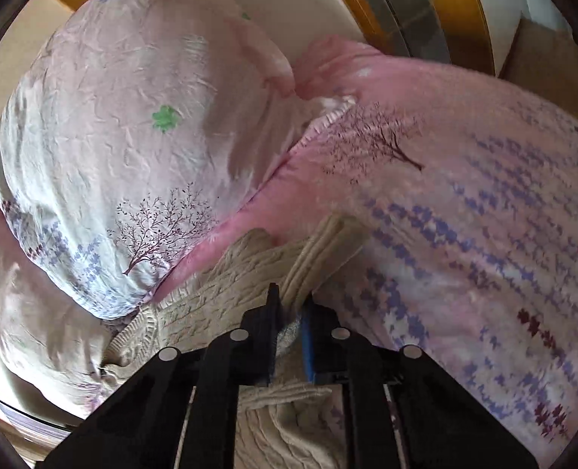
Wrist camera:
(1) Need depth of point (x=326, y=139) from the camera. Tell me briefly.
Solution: From the lens, point (x=326, y=139) is about 9.3 inches away.
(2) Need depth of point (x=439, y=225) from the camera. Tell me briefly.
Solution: From the lens, point (x=439, y=225) is about 5.2 inches away.
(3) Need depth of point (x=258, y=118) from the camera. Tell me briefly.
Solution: From the lens, point (x=258, y=118) is about 8.6 inches away.
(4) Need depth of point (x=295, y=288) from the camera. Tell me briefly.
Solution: From the lens, point (x=295, y=288) is about 4.5 inches away.
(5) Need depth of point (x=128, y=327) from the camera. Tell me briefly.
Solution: From the lens, point (x=128, y=327) is about 11.5 inches away.
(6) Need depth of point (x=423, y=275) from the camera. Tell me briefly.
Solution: From the lens, point (x=423, y=275) is about 5.0 inches away.
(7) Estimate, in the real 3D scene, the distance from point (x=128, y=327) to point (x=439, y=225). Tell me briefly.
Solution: Between point (x=128, y=327) and point (x=439, y=225), the distance is 16.9 inches.
